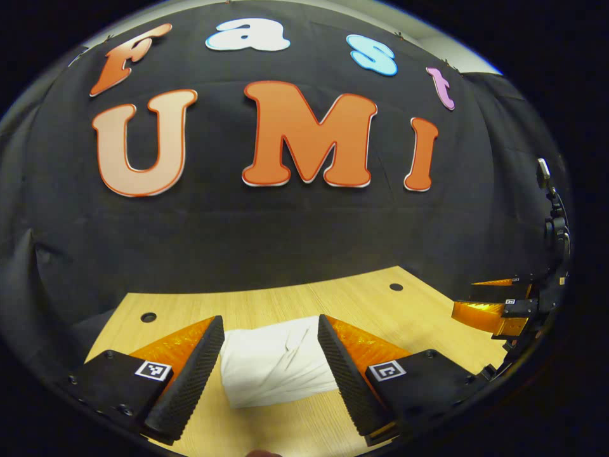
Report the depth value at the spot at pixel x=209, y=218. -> 17.5 in
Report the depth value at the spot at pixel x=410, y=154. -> 22.0 in
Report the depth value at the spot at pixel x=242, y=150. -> 16.1 in
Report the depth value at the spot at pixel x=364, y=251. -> 25.0 in
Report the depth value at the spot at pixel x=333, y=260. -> 24.1 in
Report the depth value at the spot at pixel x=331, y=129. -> 17.5 in
